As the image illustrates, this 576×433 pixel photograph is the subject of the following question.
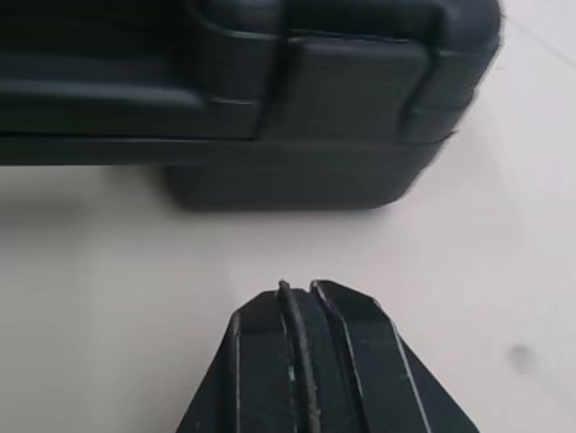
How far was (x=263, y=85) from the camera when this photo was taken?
10.5 cm

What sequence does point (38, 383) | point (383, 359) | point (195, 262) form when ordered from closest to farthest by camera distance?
point (383, 359), point (38, 383), point (195, 262)

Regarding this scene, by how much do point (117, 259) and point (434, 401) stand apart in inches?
3.07

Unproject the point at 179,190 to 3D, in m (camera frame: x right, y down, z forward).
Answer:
(-0.025, -0.006, 0.130)

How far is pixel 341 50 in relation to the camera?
0.105 meters

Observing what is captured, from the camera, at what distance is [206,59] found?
0.325ft

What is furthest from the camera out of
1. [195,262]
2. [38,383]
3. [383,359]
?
[195,262]

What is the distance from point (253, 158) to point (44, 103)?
1.66 inches

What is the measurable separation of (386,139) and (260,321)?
0.065 metres

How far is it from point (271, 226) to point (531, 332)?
0.069 metres

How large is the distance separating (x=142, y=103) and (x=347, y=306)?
51 mm

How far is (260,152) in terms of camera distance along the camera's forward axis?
118mm

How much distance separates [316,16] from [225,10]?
0.016 metres

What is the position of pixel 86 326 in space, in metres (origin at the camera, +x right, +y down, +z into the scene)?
(-0.039, 0.021, 0.109)

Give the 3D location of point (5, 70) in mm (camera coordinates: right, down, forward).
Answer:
(-46, -23, 91)

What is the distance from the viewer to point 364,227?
150mm

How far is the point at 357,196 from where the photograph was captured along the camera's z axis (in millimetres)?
143

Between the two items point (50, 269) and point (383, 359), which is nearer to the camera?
point (383, 359)

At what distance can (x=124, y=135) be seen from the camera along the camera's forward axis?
10.3 centimetres

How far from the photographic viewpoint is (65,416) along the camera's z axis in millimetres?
97

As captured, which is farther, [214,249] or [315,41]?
[214,249]

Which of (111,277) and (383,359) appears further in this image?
(111,277)

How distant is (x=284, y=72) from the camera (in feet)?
0.343
